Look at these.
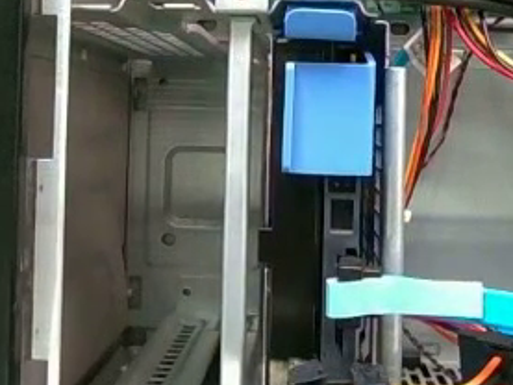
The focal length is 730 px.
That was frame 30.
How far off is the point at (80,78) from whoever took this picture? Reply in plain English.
Close to 24.8cm.

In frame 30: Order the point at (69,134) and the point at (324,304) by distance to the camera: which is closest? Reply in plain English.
The closer one is the point at (324,304).

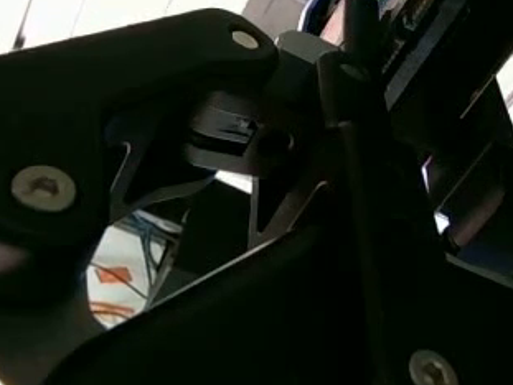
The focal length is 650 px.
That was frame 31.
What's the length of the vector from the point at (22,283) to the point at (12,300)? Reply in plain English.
Roughly 0.3cm.

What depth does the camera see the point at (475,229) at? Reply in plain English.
The point at (475,229) sits about 11.9cm away.

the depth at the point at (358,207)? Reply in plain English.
It's about 8.5cm away.

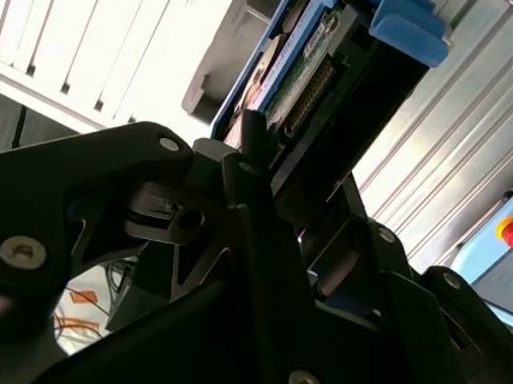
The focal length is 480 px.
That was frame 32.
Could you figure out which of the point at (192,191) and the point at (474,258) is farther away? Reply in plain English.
The point at (474,258) is farther.

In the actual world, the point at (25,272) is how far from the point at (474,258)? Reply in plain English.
The distance is about 60.1cm.

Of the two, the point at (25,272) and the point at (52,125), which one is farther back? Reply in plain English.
Looks like the point at (52,125).

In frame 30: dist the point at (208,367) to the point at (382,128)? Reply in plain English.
roughly 12.4cm

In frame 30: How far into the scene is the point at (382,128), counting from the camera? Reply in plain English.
The camera is 18.0cm from the point at (382,128).

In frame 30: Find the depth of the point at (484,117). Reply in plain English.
Its depth is about 31.9cm.

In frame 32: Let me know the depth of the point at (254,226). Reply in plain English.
Estimated at 9.7cm.

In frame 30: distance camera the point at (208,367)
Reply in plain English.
26.5cm, roughly.

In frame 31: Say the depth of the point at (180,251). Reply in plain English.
145.1cm from the camera.

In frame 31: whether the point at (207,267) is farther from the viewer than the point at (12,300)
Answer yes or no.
Yes

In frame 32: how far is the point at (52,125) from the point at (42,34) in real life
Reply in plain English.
Approximately 104.2cm.

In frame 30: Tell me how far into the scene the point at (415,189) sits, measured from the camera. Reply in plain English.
32.3cm.

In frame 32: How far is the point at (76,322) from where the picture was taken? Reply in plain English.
I'd estimate 170.8cm.

